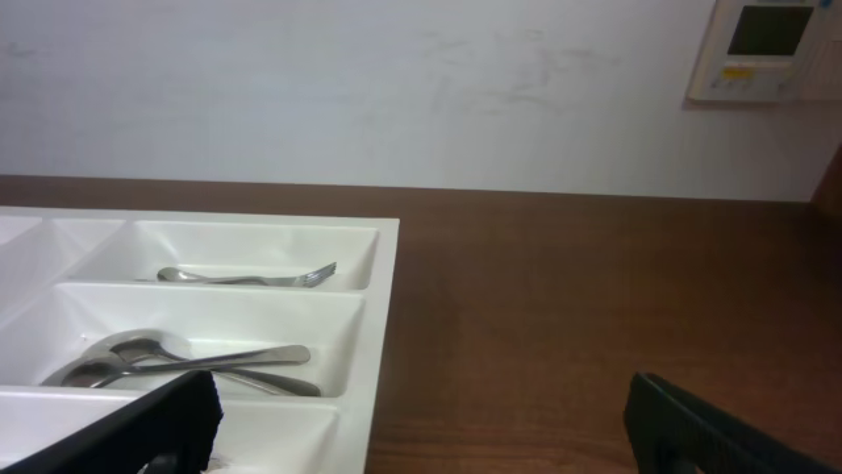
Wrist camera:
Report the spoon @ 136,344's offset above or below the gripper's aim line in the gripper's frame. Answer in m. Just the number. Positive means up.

-0.140

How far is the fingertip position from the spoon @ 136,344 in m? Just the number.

0.319

